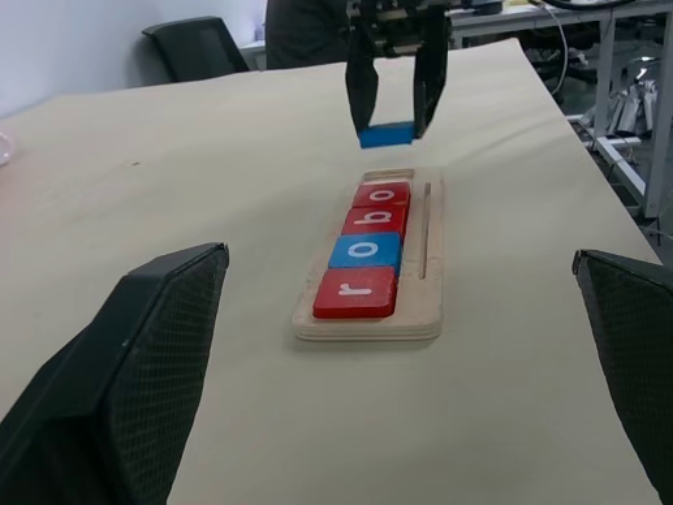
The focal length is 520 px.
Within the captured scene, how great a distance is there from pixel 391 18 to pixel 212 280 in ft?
0.828

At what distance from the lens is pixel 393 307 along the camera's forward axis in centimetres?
19.7

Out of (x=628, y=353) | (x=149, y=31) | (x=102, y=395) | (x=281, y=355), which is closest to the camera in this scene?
(x=102, y=395)

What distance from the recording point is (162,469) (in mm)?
73

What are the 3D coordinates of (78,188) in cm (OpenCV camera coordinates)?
(-21.0, -5.3, 42.6)

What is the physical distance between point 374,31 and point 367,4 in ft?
0.055

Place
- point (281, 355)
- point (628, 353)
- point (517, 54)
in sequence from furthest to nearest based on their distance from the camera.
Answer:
point (517, 54), point (281, 355), point (628, 353)

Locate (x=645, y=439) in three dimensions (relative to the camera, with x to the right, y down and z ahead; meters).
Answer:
(0.047, 0.029, 0.076)

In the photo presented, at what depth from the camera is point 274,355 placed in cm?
19.8

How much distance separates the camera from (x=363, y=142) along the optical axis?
317 mm

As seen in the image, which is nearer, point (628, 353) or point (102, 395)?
point (102, 395)

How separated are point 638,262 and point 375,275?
5.25 inches

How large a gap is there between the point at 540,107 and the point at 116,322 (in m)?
0.393

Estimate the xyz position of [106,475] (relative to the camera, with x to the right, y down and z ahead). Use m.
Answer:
(-0.027, 0.026, 0.062)

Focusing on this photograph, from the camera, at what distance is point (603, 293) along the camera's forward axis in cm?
8.9

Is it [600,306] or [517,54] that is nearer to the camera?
[600,306]

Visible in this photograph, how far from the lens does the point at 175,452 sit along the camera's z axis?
0.253 feet

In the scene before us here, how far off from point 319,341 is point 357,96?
6.86 inches

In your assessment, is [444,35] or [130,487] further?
[444,35]

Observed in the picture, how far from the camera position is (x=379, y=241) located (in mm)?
237

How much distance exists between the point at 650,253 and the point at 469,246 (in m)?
0.077

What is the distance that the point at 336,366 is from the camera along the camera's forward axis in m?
0.187

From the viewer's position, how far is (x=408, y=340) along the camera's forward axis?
0.191 meters
